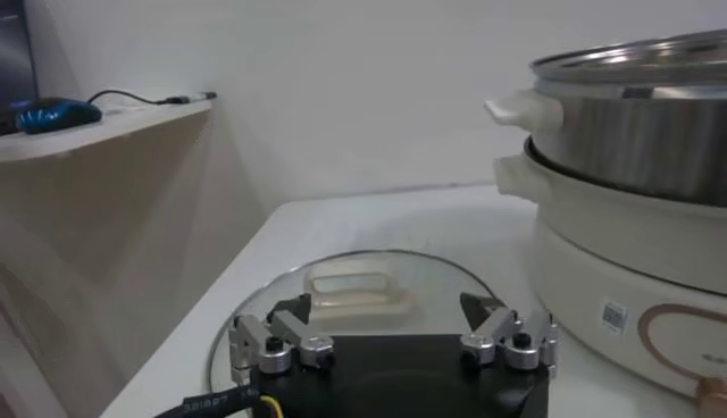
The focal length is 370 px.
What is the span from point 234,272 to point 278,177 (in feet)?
0.852

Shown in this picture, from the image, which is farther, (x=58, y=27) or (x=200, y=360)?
(x=58, y=27)

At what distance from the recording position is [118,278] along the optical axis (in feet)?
2.789

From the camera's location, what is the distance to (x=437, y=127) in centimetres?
64.4

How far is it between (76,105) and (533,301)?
583 mm

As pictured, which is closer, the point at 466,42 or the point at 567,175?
the point at 567,175

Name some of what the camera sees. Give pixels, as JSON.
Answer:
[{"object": "glass lid", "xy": [353, 287]}]

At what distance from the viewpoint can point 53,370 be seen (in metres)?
1.002

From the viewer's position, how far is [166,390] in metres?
0.324

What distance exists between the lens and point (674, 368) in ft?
0.785

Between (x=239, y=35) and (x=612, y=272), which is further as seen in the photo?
(x=239, y=35)

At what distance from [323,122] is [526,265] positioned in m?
0.418

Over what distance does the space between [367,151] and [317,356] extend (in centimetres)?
55.1

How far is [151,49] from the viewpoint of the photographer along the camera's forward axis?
65.4 centimetres

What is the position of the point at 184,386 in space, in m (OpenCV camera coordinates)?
(-0.160, 0.153, 0.325)

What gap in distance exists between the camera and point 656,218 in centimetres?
21.9

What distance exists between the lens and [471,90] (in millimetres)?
615

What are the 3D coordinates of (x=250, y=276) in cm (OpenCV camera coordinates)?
(-15.1, 8.3, 48.4)
